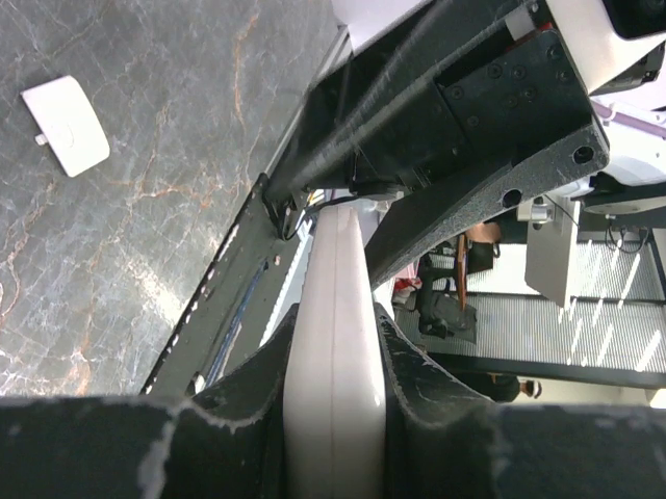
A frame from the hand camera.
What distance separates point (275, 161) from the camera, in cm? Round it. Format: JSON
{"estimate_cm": 50}
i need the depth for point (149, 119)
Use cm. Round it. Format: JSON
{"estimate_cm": 32}
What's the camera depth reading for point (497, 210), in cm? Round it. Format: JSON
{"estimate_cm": 19}
